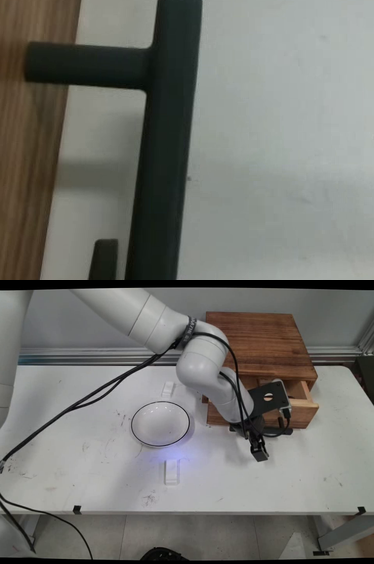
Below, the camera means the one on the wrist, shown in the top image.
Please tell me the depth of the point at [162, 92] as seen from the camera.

17.5 cm

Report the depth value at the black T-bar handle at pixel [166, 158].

17.0 cm

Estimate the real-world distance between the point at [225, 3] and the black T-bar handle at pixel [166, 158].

13.5 cm

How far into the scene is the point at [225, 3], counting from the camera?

28.4 cm

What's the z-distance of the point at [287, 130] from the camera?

26.5 cm

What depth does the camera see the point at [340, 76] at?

26.9 cm

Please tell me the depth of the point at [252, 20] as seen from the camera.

28.1 cm

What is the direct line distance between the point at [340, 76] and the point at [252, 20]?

4.6 cm

